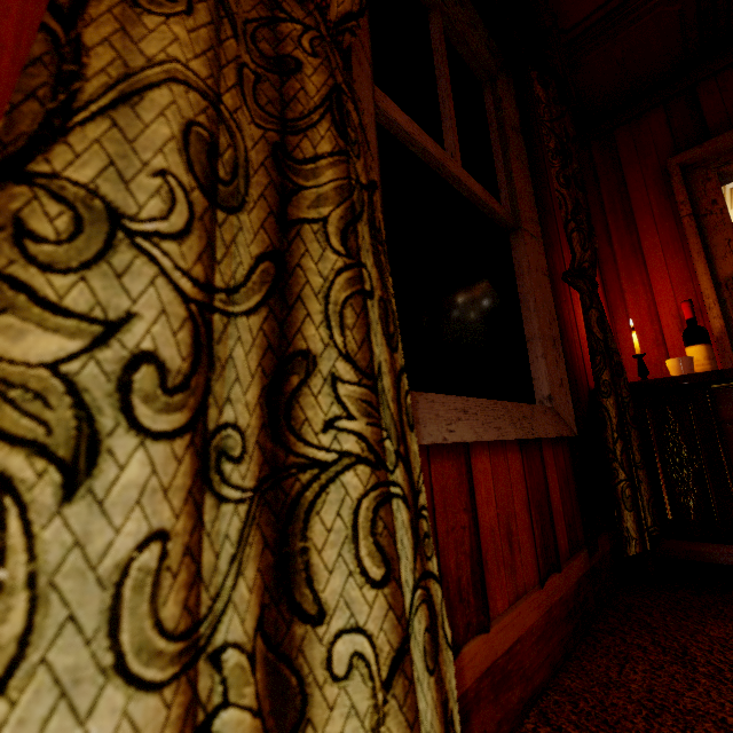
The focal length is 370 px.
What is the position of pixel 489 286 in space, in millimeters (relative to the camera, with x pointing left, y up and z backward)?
(-416, 269, -1237)

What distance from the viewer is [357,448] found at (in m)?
0.39

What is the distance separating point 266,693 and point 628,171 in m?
3.46

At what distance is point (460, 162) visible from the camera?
119 cm

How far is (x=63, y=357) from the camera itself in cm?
23

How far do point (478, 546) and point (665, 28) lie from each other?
316 cm

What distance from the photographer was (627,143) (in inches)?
104

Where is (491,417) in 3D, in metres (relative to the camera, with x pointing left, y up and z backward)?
(-0.31, -0.13, -0.91)

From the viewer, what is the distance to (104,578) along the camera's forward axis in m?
0.21

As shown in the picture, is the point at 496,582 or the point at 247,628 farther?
the point at 496,582

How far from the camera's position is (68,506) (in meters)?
0.21

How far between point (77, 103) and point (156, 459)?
28 cm

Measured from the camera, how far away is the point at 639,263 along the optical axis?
2.51m

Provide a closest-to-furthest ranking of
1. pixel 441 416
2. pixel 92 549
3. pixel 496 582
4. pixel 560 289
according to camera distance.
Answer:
pixel 92 549, pixel 441 416, pixel 496 582, pixel 560 289

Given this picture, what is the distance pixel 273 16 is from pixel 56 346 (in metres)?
0.52

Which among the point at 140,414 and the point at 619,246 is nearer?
the point at 140,414

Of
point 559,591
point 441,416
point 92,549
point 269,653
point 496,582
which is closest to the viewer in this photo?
point 92,549

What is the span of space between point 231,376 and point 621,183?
331 cm

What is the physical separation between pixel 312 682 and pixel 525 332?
1310 millimetres

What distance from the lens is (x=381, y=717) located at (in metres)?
0.34

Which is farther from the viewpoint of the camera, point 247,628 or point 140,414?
point 247,628

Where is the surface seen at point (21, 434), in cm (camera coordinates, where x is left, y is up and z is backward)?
(20, -4, -22)

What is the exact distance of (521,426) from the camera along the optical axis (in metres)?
1.01
